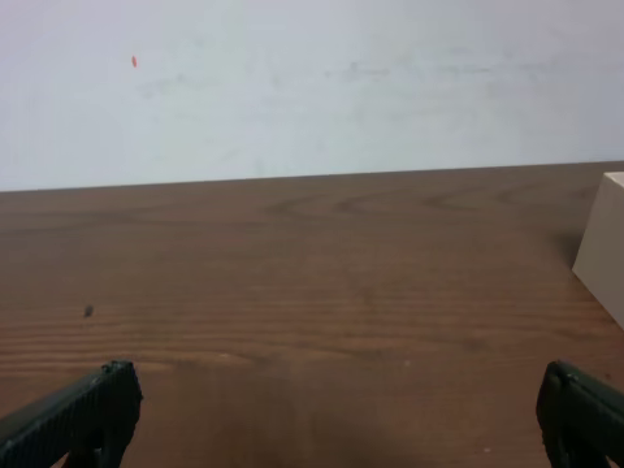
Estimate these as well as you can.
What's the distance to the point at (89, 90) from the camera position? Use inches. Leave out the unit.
22.1

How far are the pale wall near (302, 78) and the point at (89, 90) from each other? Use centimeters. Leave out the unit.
27.8

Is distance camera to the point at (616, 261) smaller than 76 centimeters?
Yes

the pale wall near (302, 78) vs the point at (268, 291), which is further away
pale wall near (302, 78)

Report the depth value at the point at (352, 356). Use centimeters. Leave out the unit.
32.4

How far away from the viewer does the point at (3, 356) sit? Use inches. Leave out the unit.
13.7

